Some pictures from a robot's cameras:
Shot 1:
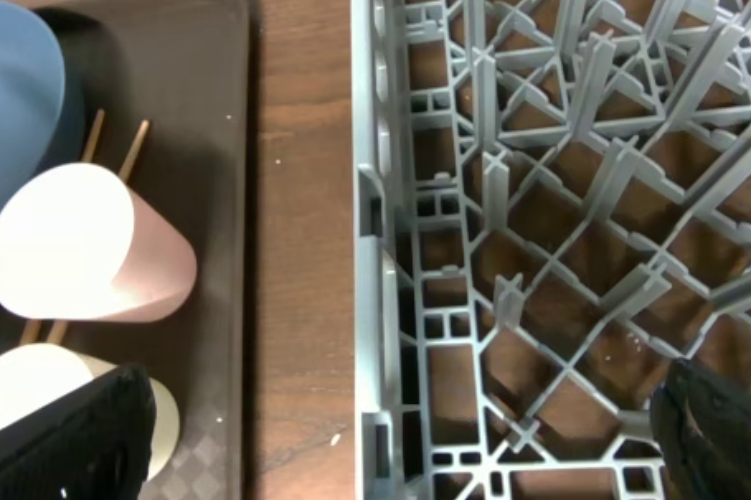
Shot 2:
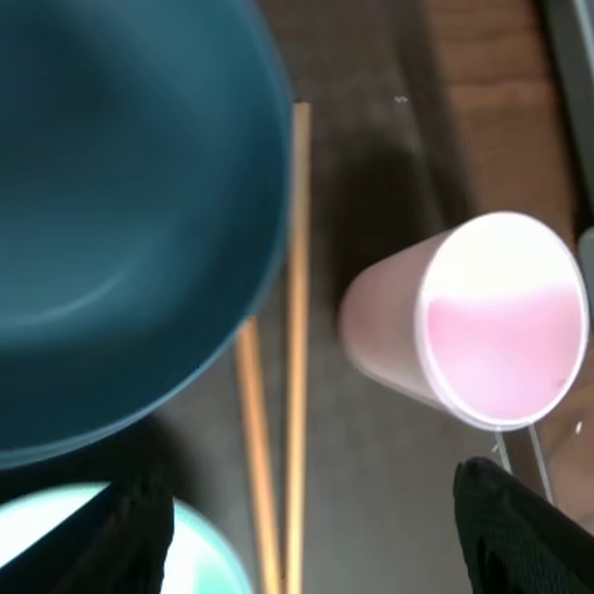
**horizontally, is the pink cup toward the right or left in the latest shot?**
right

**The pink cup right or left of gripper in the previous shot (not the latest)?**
left

